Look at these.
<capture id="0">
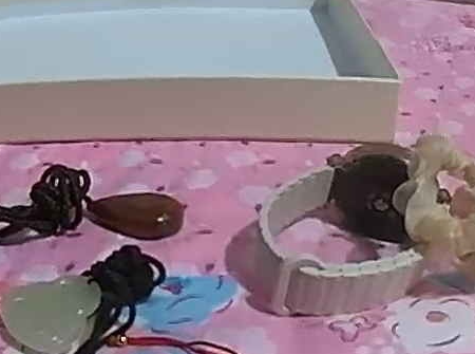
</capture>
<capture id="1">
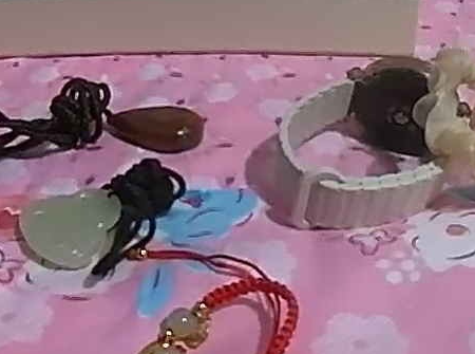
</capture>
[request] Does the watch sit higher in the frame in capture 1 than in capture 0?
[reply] yes
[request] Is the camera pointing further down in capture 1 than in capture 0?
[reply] yes
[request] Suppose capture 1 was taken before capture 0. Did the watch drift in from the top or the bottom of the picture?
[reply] the top
